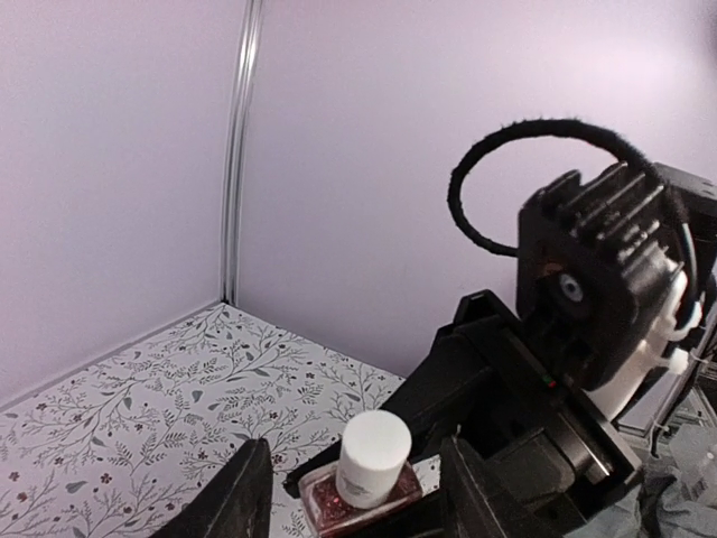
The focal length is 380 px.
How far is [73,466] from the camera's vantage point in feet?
1.208

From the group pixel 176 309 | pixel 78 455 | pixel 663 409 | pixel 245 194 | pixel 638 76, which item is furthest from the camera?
pixel 245 194

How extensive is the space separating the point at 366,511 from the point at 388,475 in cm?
2.9

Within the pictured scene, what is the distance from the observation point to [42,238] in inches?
18.12

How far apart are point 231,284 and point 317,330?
252 millimetres

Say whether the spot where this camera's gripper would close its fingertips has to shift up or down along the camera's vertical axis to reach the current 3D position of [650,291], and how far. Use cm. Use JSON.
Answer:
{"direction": "up", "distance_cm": 4.7}

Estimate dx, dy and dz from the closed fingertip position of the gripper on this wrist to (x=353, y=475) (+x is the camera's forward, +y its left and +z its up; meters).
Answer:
(-0.011, 0.001, 0.001)

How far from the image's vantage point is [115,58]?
48.4 centimetres

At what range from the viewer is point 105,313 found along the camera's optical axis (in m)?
0.607

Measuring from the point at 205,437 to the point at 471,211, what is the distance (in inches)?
22.19

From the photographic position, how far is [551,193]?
6.8 cm

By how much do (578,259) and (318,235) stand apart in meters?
0.732

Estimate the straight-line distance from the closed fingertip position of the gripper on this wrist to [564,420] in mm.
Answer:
70

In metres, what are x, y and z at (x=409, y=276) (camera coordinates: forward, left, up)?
(0.722, -0.103, -0.024)

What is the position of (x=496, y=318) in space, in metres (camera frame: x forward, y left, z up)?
(0.143, -0.056, -0.022)

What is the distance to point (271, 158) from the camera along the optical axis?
788 millimetres

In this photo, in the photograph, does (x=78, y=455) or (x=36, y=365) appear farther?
(x=36, y=365)

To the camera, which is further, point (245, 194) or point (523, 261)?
point (245, 194)

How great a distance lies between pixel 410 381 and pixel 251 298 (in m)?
0.834

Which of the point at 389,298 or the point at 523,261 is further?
the point at 389,298

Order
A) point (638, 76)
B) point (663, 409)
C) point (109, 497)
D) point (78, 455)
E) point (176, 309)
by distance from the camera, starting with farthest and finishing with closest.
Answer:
point (176, 309)
point (663, 409)
point (638, 76)
point (78, 455)
point (109, 497)

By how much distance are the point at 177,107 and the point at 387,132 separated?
15.96 inches

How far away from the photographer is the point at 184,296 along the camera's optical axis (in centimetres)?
79.8

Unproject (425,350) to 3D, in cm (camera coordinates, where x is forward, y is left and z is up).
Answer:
(74.6, -14.1, -17.3)

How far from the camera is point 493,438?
123 millimetres

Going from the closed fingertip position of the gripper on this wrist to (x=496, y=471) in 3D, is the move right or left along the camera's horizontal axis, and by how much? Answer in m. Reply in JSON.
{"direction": "right", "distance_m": 0.042}

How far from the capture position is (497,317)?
0.144 meters
